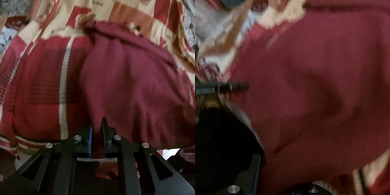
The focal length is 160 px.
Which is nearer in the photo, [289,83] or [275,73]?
[289,83]

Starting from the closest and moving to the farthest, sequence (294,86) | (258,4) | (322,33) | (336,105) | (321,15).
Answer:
(336,105), (294,86), (322,33), (321,15), (258,4)

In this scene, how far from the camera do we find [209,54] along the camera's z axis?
573mm

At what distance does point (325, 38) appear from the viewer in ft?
0.807

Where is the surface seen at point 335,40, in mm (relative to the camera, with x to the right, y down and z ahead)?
(71, -92, 231)

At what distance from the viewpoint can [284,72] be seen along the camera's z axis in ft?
0.840

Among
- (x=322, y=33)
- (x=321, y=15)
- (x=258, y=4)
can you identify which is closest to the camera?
(x=322, y=33)

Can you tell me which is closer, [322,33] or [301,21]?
[322,33]

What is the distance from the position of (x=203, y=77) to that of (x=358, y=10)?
58.6 cm

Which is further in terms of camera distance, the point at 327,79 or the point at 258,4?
the point at 258,4

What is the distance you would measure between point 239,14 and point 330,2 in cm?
50.4

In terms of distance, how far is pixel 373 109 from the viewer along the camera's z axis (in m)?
0.133

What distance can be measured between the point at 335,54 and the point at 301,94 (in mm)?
81

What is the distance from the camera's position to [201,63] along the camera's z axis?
1.899ft

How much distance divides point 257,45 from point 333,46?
0.278 m

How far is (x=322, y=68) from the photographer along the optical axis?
21.4 centimetres

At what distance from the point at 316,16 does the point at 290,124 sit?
25.5cm

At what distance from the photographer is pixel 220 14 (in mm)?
1179

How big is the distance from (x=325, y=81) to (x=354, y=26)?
122 mm

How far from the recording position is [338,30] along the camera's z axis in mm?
242

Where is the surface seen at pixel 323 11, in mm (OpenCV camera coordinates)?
(76, -194, 305)

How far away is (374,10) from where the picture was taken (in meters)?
0.214

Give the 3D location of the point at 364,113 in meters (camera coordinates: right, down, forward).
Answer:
(0.070, 0.013, 0.136)
